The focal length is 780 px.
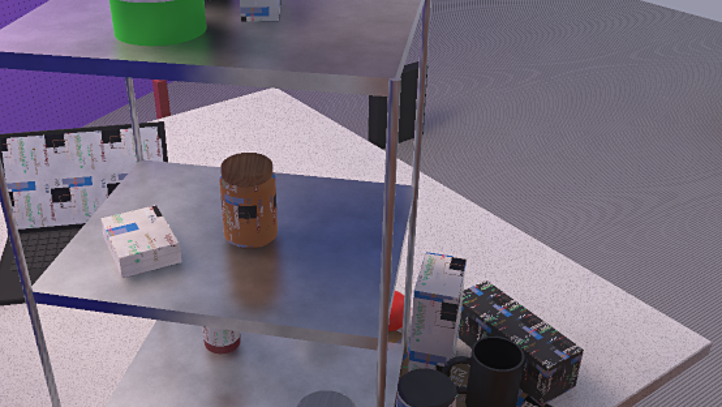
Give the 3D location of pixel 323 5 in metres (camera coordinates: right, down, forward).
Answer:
(-0.039, -0.205, 0.814)

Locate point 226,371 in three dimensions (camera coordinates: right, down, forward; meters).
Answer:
(-0.198, 0.245, 1.136)

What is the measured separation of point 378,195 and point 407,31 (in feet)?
1.066

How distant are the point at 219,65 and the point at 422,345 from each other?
0.582m

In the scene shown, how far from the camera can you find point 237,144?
5.910ft

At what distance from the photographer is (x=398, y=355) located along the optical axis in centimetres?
117.7

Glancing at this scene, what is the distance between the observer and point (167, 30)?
703 millimetres

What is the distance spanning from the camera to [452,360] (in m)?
1.080

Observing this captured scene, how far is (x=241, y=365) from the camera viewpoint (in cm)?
114.7

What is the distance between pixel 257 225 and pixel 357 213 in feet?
0.491

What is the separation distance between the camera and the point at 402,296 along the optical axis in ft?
4.045

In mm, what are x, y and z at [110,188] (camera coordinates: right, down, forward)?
(-477, -29, 1463)

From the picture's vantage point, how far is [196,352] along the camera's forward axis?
1168 millimetres

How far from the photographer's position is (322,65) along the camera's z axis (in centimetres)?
66.9

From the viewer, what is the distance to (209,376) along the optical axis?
1.126m
